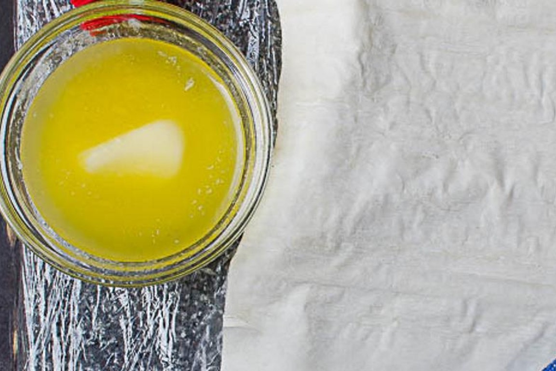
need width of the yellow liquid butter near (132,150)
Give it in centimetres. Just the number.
8.5
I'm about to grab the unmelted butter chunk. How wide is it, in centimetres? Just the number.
1.7
